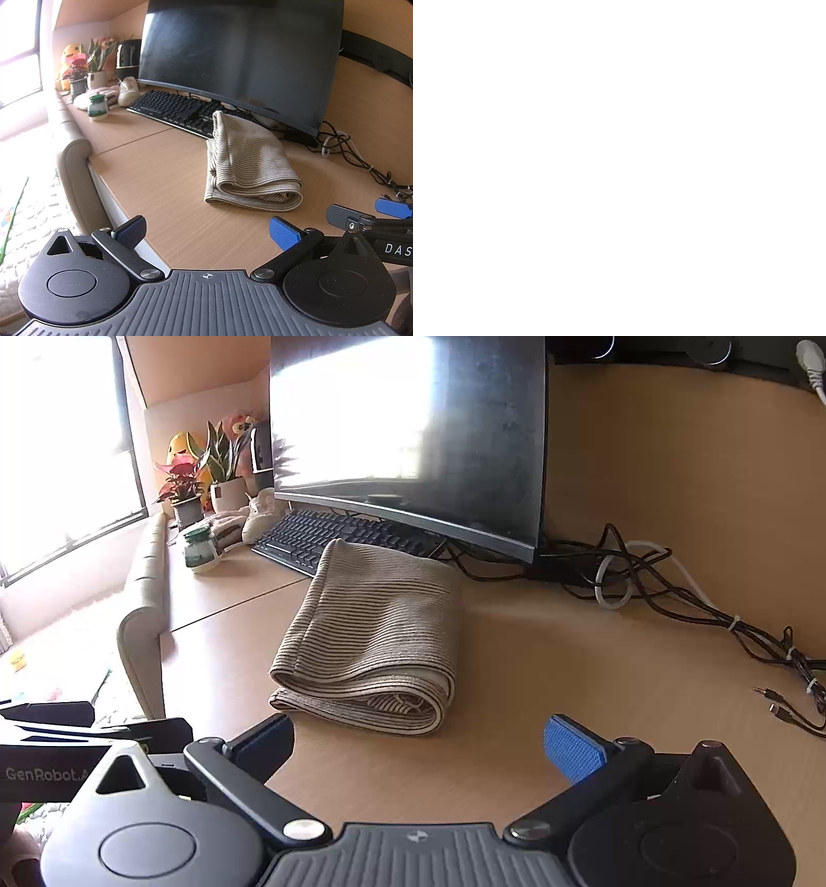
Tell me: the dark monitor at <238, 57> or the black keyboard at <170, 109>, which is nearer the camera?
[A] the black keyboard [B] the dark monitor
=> B
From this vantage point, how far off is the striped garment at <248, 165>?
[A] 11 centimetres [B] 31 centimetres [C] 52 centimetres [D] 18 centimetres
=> B
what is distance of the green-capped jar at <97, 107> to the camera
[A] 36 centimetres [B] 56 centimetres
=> B
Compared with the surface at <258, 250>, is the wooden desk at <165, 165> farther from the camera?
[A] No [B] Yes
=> B
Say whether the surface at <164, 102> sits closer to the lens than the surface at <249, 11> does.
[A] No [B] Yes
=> A
